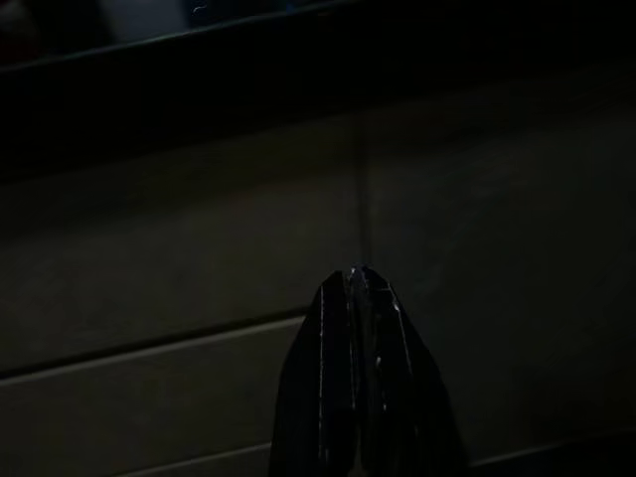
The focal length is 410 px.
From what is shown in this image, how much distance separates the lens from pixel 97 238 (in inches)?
10.95

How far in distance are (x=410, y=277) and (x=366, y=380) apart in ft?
0.913

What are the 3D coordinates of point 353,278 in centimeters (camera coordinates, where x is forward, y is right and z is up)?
(10.4, 0.8, -1.1)

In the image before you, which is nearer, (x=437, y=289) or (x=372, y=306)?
(x=372, y=306)

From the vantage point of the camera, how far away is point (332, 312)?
0.092 m

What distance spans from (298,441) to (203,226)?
0.233 meters

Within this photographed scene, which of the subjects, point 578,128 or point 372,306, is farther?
point 578,128

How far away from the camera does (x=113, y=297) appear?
1.040ft

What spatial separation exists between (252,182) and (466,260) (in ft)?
0.633

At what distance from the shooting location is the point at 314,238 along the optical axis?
304mm

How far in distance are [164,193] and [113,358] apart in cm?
19.4

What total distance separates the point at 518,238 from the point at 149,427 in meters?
0.431

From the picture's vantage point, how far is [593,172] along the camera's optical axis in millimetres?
299

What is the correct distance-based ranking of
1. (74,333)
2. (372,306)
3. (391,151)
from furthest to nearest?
1. (74,333)
2. (391,151)
3. (372,306)

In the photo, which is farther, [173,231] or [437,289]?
[437,289]

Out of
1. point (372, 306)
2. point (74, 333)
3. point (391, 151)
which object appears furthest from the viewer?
point (74, 333)

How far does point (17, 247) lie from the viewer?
0.275m

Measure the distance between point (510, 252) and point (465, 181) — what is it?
96mm

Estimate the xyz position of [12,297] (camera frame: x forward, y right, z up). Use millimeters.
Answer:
(304, -234, -47)

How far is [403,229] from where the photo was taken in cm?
31.1

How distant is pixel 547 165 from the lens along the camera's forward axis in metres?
0.289

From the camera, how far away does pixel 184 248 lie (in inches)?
11.57

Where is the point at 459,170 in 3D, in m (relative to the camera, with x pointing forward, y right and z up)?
(0.282, 0.096, 0.046)
